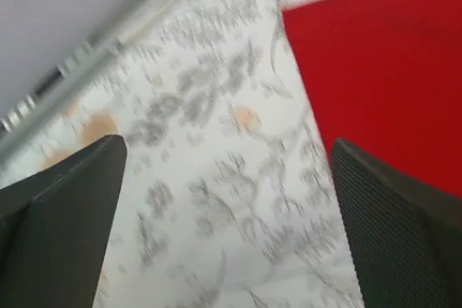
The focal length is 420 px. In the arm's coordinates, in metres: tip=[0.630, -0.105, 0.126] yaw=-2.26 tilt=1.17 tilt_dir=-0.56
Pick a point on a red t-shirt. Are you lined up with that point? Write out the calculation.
Red t-shirt: pixel (451, 70)
Spot straight below the gripper: (278, 172)
Error right in the picture ~ 0.098 m
Error up in the picture ~ 0.052 m
Picture right, in the arm's axes = (cos(yaw), sin(yaw)) = (cos(-2.26), sin(-2.26)) = (-0.636, -0.772)
Picture up, in the arm's axes = (-sin(yaw), cos(yaw)) = (0.772, -0.636)
Move = error right * picture right + error up * picture up = 0.098 * (-0.636, -0.772) + 0.052 * (0.772, -0.636) = (-0.022, -0.109) m
New position = tip + move = (0.630, -0.105) + (-0.022, -0.109) = (0.608, -0.214) m
Length of the move = sqrt((-0.022)**2 + (-0.109)**2) = 0.111 m
Lined up (within 0.02 m)? 0.111 >= 0.02, so no
